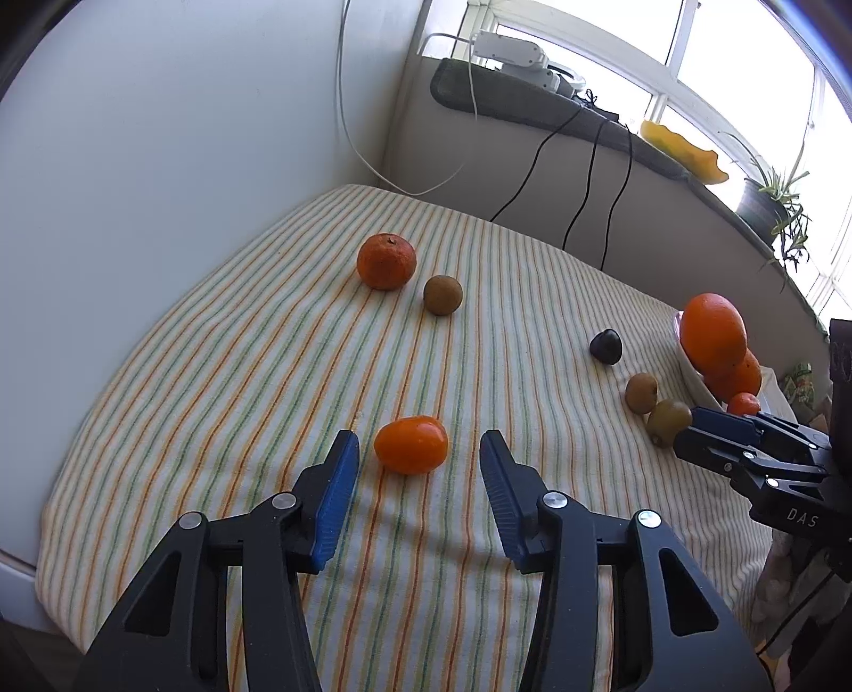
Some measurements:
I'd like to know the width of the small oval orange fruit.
2.9 cm
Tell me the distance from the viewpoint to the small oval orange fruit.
11.9 cm
